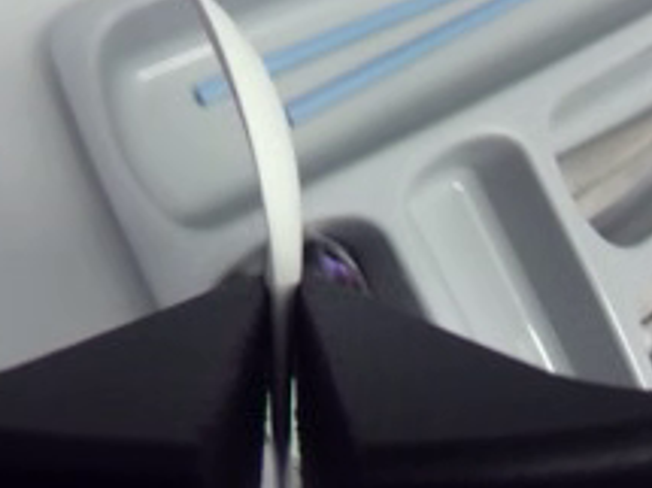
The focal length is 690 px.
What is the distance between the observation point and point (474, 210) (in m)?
0.234

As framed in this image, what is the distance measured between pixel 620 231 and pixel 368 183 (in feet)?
0.327

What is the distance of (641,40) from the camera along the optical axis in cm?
21.6

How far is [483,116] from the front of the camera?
0.204 metres

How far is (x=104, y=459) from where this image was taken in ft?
0.128

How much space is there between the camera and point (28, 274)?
0.214 m

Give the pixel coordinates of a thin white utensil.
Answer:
(253, 128)

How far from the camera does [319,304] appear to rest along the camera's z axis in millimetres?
89

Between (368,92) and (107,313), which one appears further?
(368,92)

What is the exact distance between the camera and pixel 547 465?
40 millimetres

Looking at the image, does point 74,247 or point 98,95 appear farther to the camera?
point 74,247

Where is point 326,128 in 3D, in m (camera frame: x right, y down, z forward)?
(0.000, -0.040, 0.239)

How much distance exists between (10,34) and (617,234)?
0.229 metres

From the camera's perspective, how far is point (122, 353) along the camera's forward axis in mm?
67

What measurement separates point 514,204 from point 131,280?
127 millimetres

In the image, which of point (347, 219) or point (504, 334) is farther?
point (504, 334)

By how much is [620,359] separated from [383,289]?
3.18 inches

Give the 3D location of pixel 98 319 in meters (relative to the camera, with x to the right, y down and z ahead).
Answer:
(-0.073, 0.027, 0.217)
